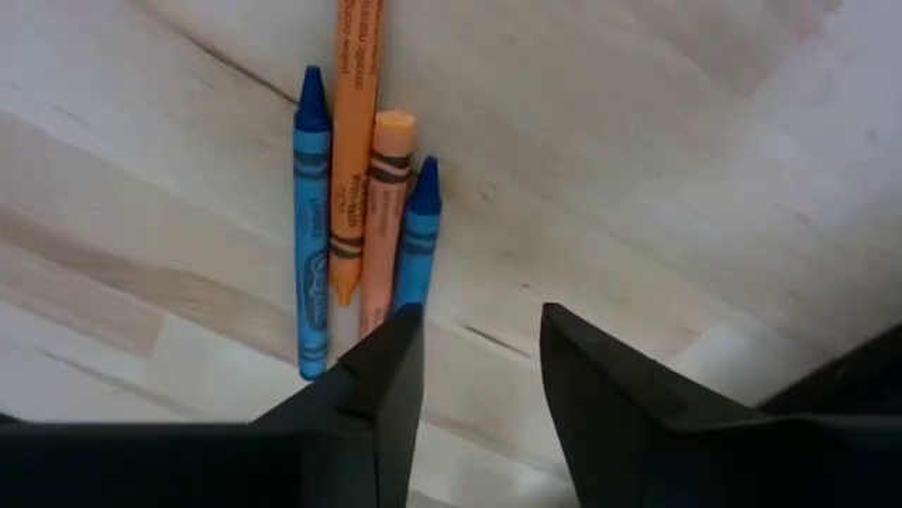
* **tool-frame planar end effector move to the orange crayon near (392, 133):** left: 22 mm and up: 45 mm
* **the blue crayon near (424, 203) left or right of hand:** left
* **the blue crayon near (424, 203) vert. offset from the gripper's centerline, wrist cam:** up: 29 mm
